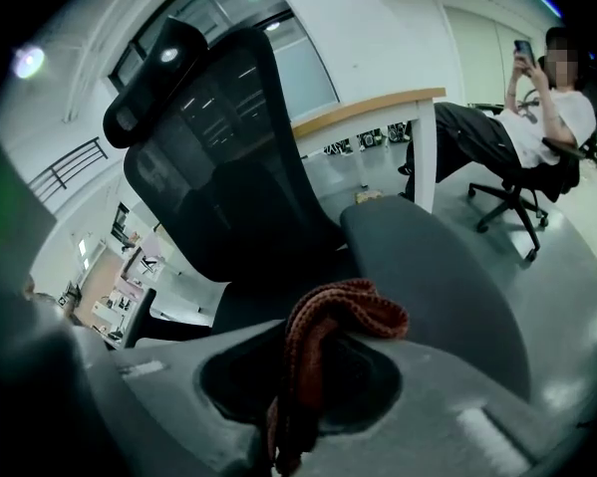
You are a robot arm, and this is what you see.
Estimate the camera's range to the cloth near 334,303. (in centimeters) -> I'd estimate 7.7 centimeters.
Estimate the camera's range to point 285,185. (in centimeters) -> I'd estimate 29.6 centimeters.
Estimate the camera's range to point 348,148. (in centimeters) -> I'd estimate 201.9 centimeters.
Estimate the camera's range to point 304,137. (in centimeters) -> I'd estimate 29.4 centimeters.
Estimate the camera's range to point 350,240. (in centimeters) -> I'd estimate 13.6 centimeters.
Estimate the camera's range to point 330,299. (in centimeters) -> I'd estimate 7.7 centimeters.
